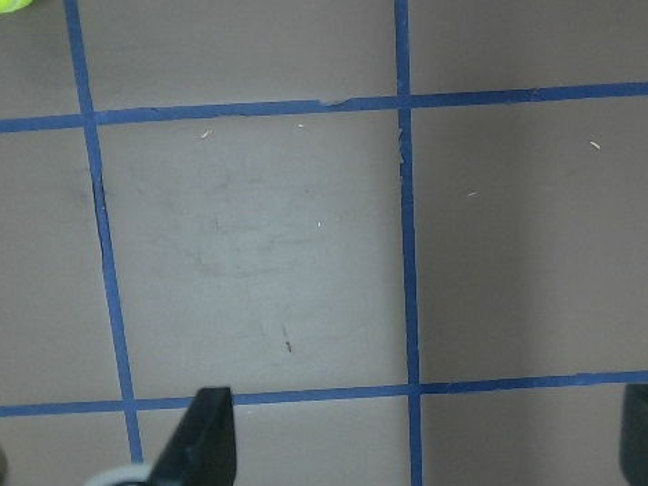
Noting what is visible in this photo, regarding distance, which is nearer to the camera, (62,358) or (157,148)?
(157,148)

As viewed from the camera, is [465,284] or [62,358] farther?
[62,358]

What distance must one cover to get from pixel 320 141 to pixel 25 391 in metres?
0.32

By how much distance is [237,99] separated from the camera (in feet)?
1.60

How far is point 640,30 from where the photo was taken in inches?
18.03

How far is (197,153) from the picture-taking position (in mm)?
500

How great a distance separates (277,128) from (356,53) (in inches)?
3.20

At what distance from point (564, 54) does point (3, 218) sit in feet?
1.46

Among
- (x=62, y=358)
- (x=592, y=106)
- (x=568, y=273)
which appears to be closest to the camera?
(x=592, y=106)

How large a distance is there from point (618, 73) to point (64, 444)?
0.54 meters

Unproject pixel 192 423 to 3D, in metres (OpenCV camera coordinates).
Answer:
(-0.025, 0.035, 0.128)

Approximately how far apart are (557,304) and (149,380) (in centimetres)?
34.1

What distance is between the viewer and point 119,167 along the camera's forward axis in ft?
1.66

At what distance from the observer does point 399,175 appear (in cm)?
49.4

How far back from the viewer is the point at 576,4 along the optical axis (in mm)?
457

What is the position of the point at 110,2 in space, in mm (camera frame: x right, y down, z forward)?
(-153, -174, 478)

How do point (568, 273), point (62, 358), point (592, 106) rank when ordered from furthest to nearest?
1. point (62, 358)
2. point (568, 273)
3. point (592, 106)

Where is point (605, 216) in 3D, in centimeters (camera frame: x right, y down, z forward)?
(22.2, -2.1, 49.1)

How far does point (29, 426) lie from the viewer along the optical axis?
56.3cm

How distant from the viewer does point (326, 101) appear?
485 millimetres

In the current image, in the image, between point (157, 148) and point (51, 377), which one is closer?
point (157, 148)

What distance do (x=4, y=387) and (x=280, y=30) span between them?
368 mm

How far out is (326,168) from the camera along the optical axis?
497mm
